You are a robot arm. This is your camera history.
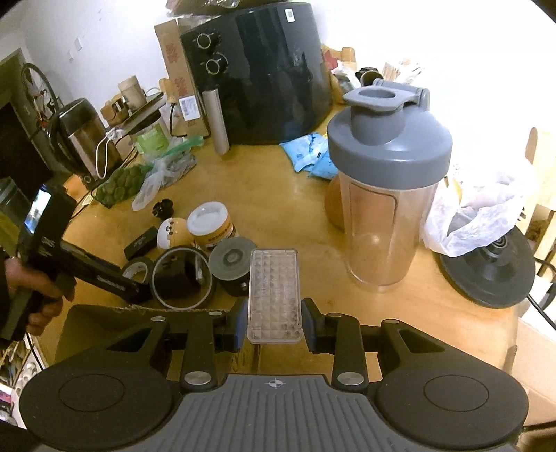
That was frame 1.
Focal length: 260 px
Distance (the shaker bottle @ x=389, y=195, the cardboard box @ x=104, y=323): 12.9 inches.
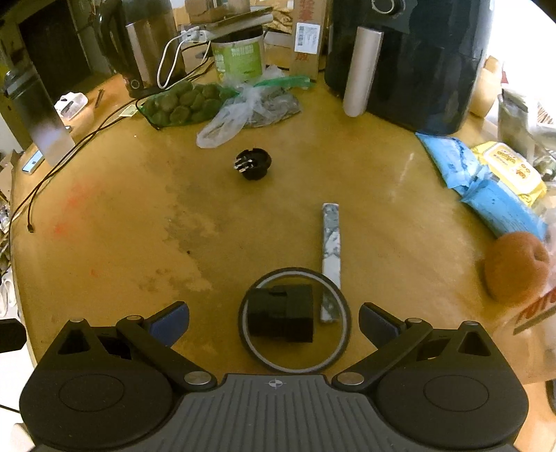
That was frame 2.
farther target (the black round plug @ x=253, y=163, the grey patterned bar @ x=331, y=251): The black round plug.
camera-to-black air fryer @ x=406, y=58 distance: 9.9 inches.
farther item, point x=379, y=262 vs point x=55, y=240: Point x=55, y=240.
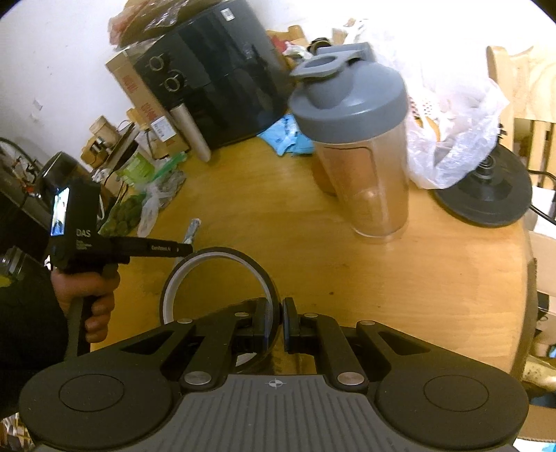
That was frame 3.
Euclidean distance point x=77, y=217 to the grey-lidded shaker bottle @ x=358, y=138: 9.3 inches.
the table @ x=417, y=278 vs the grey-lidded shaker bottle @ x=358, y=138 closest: The grey-lidded shaker bottle.
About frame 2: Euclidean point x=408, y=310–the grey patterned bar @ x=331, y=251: 3.5 inches.
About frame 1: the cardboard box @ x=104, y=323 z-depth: 10.2 inches.
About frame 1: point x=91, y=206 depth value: 21.9 inches.
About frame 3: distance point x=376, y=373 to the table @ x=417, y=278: 8.1 inches.
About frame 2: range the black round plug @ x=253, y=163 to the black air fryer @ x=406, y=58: 10.1 inches.
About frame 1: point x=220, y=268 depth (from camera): 11.1 inches.
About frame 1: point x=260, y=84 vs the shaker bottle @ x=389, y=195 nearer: The shaker bottle @ x=389, y=195.
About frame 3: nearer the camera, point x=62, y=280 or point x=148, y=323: Point x=62, y=280.
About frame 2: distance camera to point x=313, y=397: 2.0 inches.
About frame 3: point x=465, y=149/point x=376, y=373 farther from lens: Point x=465, y=149.
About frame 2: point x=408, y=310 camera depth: 8.0 inches.
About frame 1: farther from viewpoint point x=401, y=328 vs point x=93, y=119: Point x=93, y=119.
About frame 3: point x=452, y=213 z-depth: 9.8 inches.
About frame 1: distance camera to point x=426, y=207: 6.6 inches.
